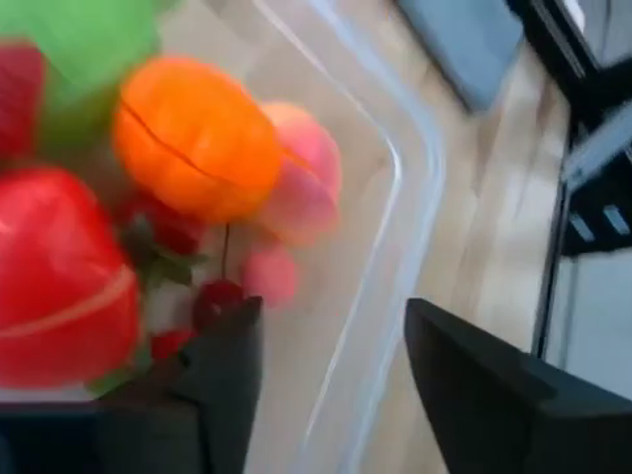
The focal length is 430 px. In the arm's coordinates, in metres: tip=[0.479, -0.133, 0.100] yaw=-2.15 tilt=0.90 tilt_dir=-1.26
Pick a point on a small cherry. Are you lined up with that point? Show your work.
Small cherry: at (217, 302)
Going straight down, the gripper lands at: (196, 337)
Offset right in the picture ≈ 0.003 m
Offset up in the picture ≈ 0.013 m
Picture right, in the arm's axes = (cos(yaw), sin(yaw)) = (cos(-2.15), sin(-2.15)) = (-0.547, -0.837)
Picture up, in the arm's axes = (-sin(yaw), cos(yaw)) = (0.837, -0.547)
Move = offset right × picture right + offset up × picture up = 0.003 × (-0.547, -0.837) + 0.013 × (0.837, -0.547) = (0.009, -0.010) m
Goal = tip + move = (0.479, -0.133) + (0.009, -0.010) = (0.488, -0.143) m
Length of the move = √(0.009² + (-0.010)²) = 0.013 m
Lined up (within 0.02 m)? 0.013 < 0.02, so yes
